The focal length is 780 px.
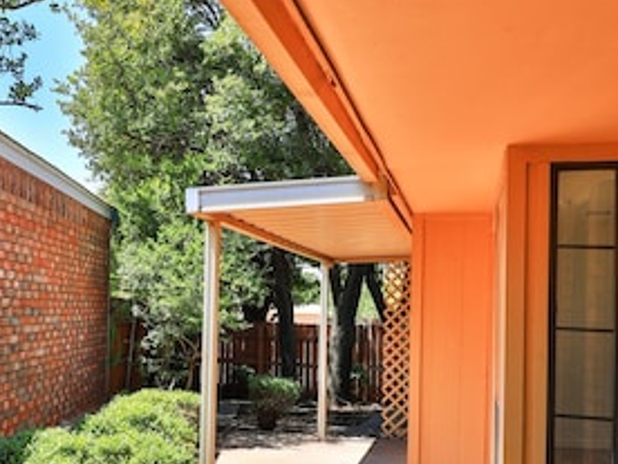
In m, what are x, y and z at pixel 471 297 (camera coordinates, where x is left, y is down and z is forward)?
(-1.32, 0.55, 6.58)

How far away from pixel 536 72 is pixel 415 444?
429 centimetres

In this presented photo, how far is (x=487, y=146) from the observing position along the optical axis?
13.5 ft

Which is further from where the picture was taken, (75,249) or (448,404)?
(75,249)

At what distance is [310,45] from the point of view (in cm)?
254

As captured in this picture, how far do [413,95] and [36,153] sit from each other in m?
6.01

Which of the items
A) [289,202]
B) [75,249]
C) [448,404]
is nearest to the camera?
[289,202]

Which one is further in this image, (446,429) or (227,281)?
(227,281)

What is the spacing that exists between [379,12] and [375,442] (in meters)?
9.18

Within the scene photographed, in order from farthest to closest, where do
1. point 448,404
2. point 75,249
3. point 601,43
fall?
point 75,249
point 448,404
point 601,43

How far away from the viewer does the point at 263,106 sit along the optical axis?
1282 cm

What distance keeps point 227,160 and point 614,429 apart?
9762 mm

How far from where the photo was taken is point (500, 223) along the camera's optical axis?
16.0 ft

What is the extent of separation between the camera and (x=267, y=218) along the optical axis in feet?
20.0

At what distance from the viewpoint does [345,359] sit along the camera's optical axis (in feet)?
47.8

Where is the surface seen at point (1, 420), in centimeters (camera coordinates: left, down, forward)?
(280, 170, 671)

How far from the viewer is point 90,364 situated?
10.7 meters

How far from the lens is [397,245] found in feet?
29.3

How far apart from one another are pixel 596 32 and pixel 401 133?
140cm

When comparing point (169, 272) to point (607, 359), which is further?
point (169, 272)

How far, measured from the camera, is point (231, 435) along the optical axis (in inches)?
449

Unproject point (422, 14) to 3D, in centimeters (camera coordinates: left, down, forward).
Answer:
(-31, -60, 234)

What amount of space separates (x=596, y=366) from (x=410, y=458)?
2897 mm
